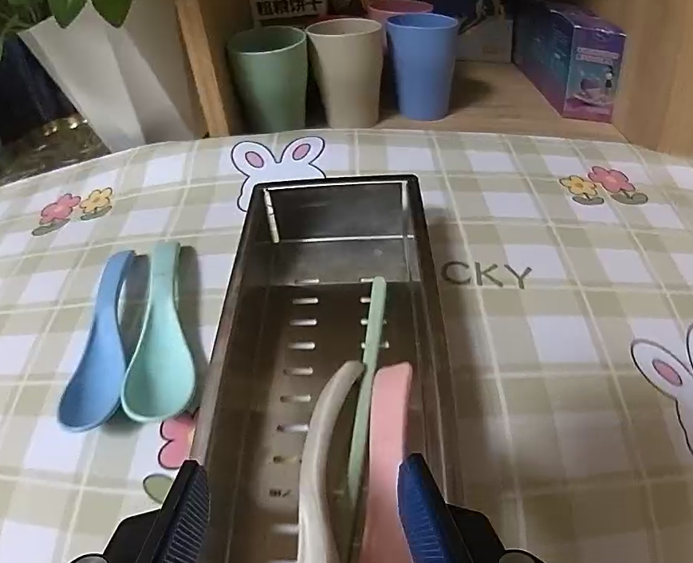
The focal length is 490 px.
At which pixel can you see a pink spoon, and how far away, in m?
[378, 561], 0.154 m

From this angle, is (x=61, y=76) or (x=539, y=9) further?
(x=539, y=9)

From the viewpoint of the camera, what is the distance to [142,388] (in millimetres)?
218

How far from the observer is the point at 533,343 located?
0.24 m

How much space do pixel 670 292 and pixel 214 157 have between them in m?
0.35

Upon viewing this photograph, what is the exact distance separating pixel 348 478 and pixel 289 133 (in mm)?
296

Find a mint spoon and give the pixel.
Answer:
[160, 361]

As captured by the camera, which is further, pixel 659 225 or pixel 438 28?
pixel 438 28

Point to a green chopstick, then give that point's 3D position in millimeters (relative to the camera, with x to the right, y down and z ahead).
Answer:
[370, 337], at (12, 27, 241)

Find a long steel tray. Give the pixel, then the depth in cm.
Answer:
(228, 337), 20.4 cm

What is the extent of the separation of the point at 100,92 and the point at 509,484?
0.43 metres

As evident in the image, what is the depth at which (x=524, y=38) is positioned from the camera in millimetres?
565

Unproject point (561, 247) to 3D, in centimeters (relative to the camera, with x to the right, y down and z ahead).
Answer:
(13.9, -2.5, 29.8)

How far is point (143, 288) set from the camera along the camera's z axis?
29.0cm

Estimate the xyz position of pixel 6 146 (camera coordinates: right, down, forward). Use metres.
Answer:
(-0.467, -0.212, 0.558)

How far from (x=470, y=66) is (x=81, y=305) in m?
0.56

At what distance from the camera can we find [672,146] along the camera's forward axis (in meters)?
0.40

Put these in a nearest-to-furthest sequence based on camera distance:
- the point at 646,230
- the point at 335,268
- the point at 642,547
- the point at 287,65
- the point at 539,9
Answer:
the point at 642,547, the point at 335,268, the point at 646,230, the point at 287,65, the point at 539,9

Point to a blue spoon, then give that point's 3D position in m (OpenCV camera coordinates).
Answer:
(96,361), at (-0.130, 0.039, 0.232)

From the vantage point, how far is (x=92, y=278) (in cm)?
30.1

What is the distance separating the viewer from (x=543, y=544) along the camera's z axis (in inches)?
6.50

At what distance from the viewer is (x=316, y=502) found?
170 millimetres

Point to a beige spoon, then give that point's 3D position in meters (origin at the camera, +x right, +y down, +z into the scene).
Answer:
(308, 545), at (-0.012, 0.093, 0.156)
